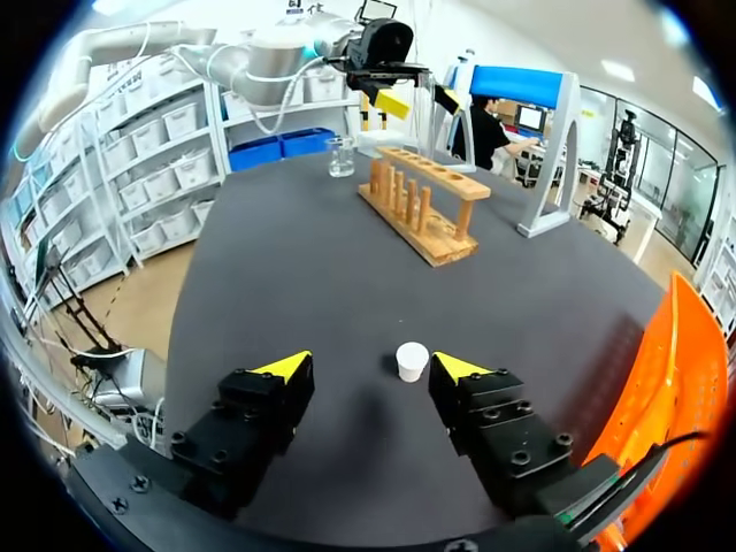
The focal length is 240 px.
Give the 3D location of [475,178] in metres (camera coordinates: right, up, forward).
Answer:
(0.241, 0.211, 0.508)

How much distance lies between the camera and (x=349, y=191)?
0.444 meters

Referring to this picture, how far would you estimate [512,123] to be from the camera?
7.996 ft

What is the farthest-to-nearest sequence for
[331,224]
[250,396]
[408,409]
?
[331,224] > [408,409] > [250,396]

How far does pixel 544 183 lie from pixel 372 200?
0.270m

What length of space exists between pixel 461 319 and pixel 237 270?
0.259m

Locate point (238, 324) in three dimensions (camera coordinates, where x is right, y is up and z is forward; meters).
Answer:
(-0.130, -0.054, 0.205)

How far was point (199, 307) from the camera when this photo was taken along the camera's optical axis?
22.0 centimetres

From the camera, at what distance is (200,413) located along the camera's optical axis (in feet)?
0.429

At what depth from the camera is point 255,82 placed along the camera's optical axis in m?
0.294

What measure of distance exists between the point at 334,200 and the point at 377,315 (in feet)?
0.875

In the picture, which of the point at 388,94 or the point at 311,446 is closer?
the point at 311,446

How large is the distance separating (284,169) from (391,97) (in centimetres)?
48.4

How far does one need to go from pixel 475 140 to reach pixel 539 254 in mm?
1494

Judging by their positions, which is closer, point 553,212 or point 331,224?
point 331,224

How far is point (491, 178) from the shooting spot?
518 millimetres

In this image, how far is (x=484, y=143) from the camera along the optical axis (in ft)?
4.548

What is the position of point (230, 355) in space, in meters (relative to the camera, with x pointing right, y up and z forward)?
(-0.125, -0.077, 0.178)

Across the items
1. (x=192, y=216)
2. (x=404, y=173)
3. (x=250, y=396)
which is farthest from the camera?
(x=192, y=216)

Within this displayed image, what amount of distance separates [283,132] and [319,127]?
1.184 ft

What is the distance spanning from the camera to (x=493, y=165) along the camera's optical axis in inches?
61.56

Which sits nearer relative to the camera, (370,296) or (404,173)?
(370,296)

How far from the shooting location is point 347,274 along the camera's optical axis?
258 mm
